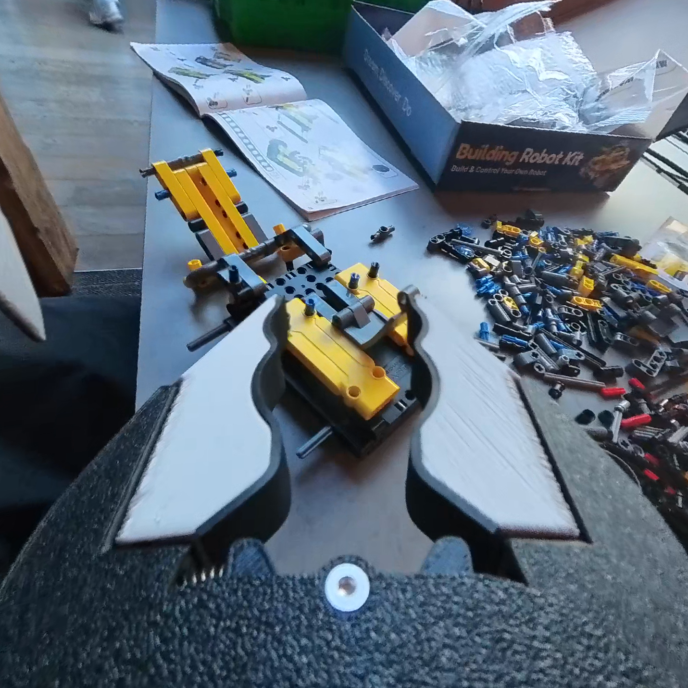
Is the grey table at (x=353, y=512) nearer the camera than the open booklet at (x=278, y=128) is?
yes
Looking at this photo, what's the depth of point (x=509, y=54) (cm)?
36.6 cm
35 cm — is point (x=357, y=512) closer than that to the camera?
yes
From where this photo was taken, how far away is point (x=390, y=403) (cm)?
18.4 cm
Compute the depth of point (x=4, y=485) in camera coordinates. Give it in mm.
241 mm
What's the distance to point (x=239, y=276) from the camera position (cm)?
20.2 cm
